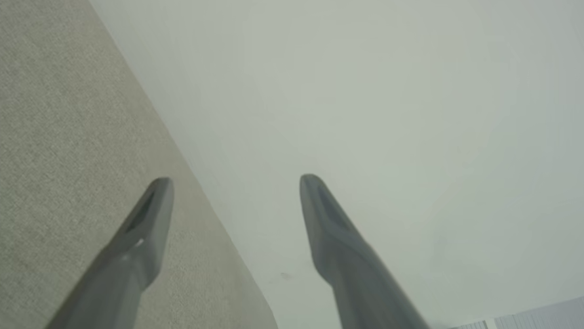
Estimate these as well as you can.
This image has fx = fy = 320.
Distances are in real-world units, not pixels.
Operator: how far point (532,70) from point (444,258)
Round it.
Robot: 57 cm
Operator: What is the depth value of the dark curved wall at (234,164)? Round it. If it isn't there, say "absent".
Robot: absent
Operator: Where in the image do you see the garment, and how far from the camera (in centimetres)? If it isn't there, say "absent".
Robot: absent
Operator: Which sits in front relative to the camera, point (35,46) or point (333,37)?
Robot: point (35,46)
Operator: At which pixel can you see a pale wall, and how far away, in centimetres? If it isn't there, say "absent".
Robot: (390,68), 65 cm
